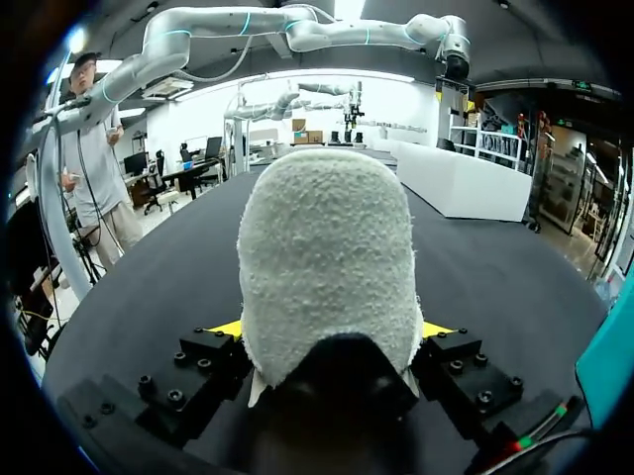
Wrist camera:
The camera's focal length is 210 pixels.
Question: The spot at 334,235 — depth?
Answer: 6 cm

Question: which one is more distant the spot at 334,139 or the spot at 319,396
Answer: The spot at 334,139

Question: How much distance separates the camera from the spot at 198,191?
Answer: 366 cm

